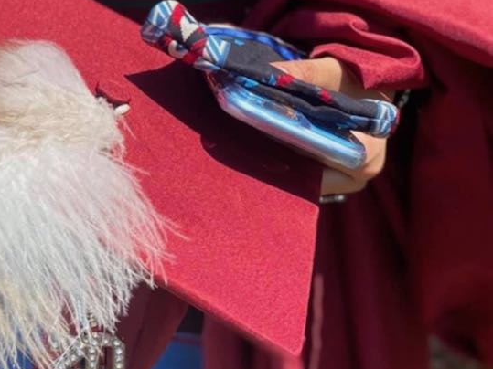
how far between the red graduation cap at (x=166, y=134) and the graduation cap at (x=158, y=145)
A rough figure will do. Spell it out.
one centimetre
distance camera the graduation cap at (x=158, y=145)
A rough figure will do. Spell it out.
seventy-nine centimetres
